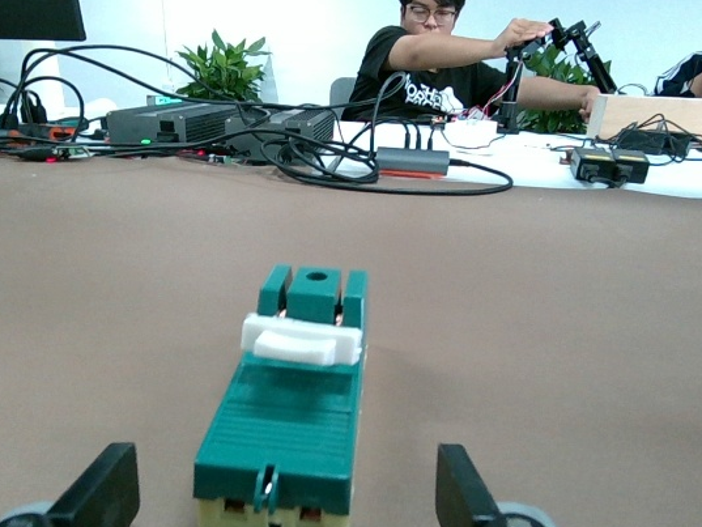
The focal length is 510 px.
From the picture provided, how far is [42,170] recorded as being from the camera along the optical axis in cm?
58.2

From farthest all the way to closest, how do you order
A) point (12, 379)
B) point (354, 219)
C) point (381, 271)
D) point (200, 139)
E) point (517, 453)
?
point (200, 139) > point (354, 219) > point (381, 271) > point (12, 379) > point (517, 453)

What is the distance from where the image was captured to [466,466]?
0.438 ft

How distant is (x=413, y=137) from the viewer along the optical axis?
0.741 meters

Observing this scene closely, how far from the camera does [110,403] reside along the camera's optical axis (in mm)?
198

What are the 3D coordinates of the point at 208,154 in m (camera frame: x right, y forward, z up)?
(-0.189, 0.668, 0.143)

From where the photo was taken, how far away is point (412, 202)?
518mm

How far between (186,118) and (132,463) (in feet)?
2.099

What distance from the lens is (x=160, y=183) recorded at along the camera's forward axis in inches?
21.47

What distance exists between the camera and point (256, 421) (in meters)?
0.148

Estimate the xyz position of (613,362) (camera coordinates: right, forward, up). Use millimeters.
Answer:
(127, 248, -48)

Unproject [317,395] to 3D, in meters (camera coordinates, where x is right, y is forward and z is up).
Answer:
(-0.011, 0.161, -0.042)

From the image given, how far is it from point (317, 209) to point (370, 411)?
0.972ft

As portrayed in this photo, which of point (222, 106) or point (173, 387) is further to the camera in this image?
point (222, 106)

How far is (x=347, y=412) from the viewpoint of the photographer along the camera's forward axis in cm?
15.5

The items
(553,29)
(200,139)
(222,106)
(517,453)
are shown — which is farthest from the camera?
(553,29)

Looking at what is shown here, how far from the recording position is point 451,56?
1453 mm

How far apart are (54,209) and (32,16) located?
49.0 cm

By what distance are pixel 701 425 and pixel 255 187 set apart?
444 millimetres

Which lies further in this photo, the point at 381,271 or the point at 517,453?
the point at 381,271

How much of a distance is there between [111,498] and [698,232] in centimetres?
51.4

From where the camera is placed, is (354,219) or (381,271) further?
(354,219)

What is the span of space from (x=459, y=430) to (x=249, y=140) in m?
0.557
